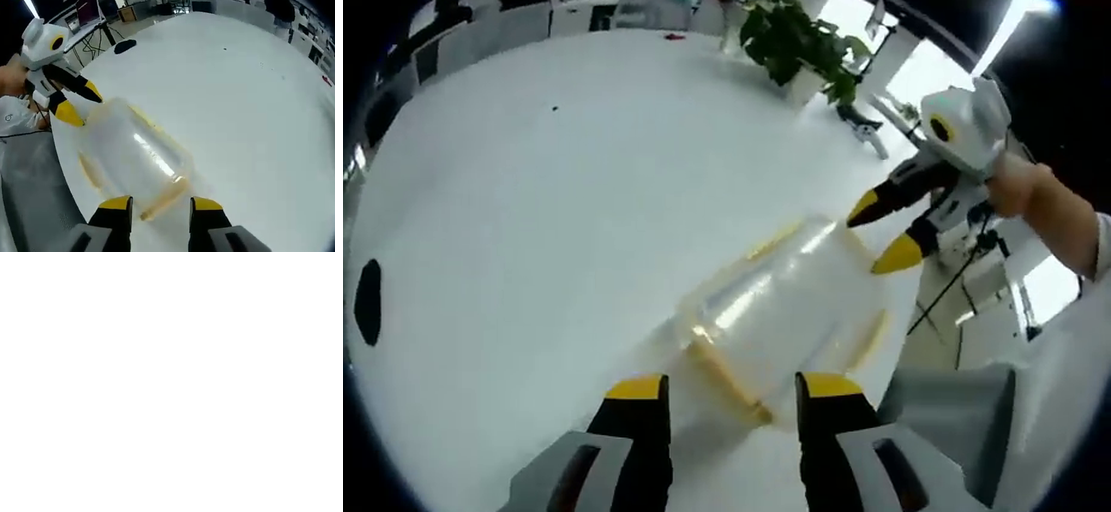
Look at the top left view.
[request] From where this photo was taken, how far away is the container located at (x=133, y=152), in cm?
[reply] ~23 cm
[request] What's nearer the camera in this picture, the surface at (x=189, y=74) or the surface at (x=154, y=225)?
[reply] The surface at (x=154, y=225)
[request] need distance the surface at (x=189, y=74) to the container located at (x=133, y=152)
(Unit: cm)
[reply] ~23 cm
